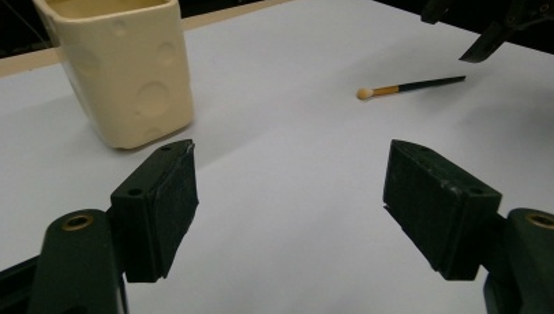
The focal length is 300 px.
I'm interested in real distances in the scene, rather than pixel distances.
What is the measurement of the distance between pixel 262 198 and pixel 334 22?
39.2 cm

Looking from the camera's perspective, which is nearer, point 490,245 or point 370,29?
point 490,245

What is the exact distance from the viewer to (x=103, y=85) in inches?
7.90

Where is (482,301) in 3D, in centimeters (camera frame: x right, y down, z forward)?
(12.4, 8.7, 17.8)

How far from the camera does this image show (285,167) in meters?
0.249

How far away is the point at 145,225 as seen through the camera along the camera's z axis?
0.229ft

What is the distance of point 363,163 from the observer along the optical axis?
0.259m

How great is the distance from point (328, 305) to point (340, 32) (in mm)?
419

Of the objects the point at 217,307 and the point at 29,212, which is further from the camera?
the point at 29,212

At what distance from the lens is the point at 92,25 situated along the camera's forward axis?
0.176 m

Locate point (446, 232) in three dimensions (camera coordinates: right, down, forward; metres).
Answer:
(0.045, 0.020, 0.078)

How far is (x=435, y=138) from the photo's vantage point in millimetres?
290

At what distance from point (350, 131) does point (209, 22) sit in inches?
14.38

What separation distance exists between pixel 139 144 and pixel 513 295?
9.85 inches

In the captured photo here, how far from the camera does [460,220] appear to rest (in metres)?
0.074

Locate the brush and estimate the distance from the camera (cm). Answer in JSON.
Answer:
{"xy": [410, 85], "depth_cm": 34.9}

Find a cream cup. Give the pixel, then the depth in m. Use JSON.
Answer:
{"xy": [119, 63], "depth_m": 0.197}

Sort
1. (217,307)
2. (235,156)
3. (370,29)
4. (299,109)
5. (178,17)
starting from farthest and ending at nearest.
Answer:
(370,29)
(299,109)
(235,156)
(178,17)
(217,307)

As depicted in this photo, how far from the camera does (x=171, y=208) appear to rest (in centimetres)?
8.1
